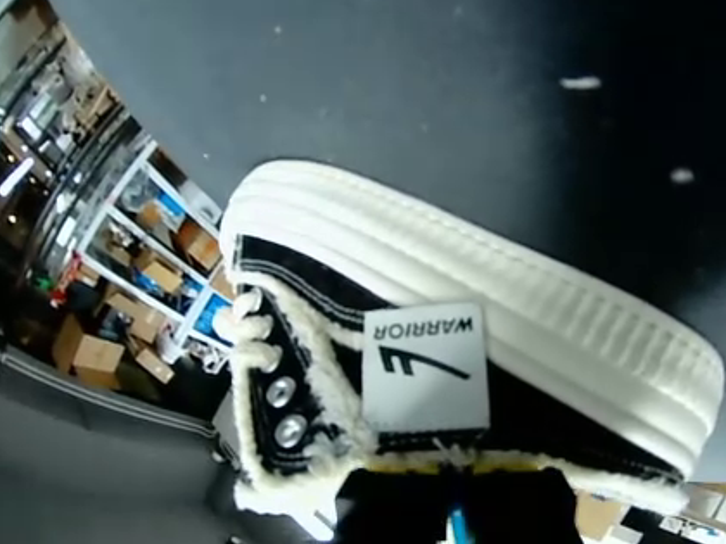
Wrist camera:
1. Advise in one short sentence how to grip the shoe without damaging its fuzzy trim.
Hold it gently by the firm sole rather than pulling on the fuzzy trim.
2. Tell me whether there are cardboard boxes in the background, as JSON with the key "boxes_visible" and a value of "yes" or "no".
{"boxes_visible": "yes"}
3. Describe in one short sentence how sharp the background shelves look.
The background shelves look soft and somewhat blurry.
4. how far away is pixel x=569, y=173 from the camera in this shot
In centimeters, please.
6 cm
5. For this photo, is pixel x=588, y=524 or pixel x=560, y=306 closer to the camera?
pixel x=560, y=306
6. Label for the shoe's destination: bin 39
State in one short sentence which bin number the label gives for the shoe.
The label gives bin 39 for the shoe.
